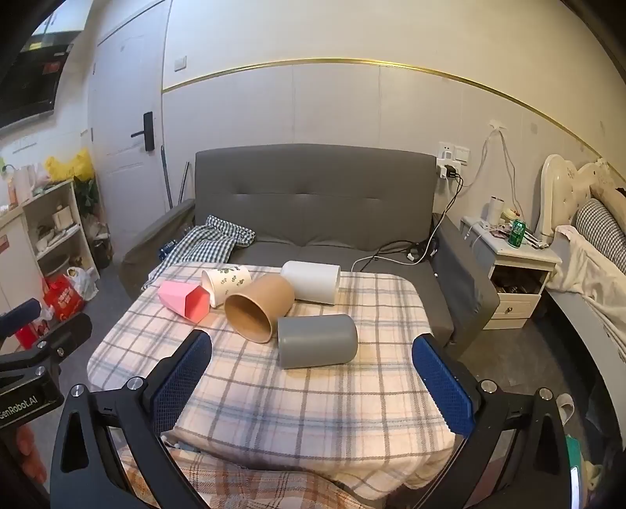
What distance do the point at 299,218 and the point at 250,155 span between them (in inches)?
14.81

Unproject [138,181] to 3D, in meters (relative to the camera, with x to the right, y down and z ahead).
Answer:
(-1.179, -0.554, 1.246)

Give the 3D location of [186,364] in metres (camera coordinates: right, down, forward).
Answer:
(-0.049, 0.039, 0.078)

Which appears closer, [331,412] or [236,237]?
[331,412]

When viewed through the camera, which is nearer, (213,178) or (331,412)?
(331,412)

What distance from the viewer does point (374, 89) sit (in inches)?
33.38

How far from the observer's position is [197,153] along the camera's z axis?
3.412 feet

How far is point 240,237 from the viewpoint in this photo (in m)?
1.041

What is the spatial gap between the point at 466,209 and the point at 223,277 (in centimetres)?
119.3

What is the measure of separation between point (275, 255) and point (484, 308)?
31.79 inches

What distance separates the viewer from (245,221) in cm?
110.0

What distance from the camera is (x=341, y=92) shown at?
88.3cm

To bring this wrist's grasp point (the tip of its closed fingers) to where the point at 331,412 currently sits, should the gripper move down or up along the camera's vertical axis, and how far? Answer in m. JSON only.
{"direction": "down", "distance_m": 0.146}

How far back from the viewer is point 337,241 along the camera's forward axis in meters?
1.065

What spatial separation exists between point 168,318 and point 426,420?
1.477 feet

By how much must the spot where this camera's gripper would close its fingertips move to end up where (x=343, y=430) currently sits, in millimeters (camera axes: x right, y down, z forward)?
(35, 159, 102)

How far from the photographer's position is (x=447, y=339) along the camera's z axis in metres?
0.671

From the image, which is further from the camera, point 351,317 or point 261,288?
point 351,317

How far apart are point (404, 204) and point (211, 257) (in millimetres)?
830

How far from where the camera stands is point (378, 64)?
2.556 feet

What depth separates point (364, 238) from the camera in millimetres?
1042

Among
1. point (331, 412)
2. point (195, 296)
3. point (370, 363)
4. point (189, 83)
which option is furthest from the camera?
point (189, 83)

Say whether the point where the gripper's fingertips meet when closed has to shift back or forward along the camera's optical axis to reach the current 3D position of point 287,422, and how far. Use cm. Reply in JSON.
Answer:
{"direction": "forward", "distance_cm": 11.2}

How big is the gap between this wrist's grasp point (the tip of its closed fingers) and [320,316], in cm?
19.3

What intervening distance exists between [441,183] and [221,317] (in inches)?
43.46

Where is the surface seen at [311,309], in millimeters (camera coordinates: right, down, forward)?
(-2, 82, 427)

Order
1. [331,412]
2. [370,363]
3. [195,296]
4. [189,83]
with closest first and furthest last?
[331,412]
[370,363]
[195,296]
[189,83]
